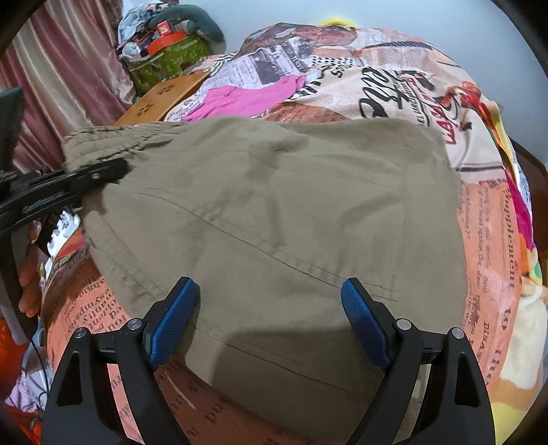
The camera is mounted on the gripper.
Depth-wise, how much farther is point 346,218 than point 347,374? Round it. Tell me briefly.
Around 5 centimetres, I think.
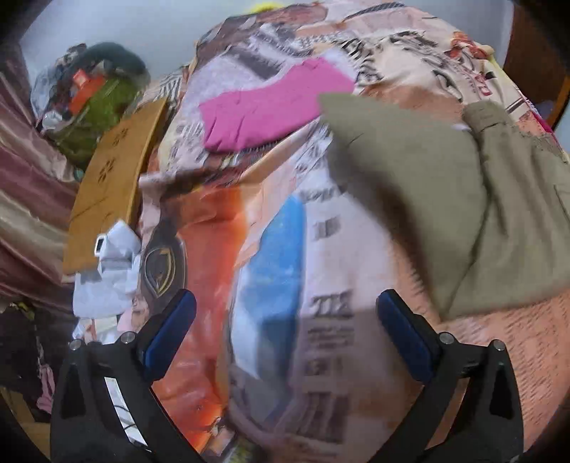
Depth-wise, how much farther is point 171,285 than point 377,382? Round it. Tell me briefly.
Around 12 centimetres, I think.
